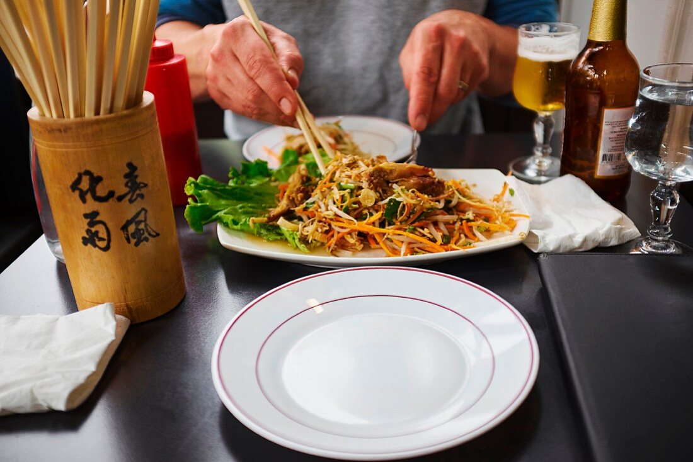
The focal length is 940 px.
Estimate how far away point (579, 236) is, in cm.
76.7
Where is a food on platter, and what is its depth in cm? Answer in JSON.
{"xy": [351, 206], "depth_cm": 80.6}
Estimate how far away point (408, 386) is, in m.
0.609
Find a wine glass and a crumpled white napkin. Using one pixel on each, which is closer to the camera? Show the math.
Wine glass: at (543, 89), depth ≈ 92.9 cm
Crumpled white napkin: at (571, 216), depth ≈ 80.5 cm
Compare the depths: 80.5 < 92.9
Closer: crumpled white napkin
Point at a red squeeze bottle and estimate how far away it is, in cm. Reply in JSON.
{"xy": [174, 116], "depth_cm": 86.1}
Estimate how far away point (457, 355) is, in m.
0.630
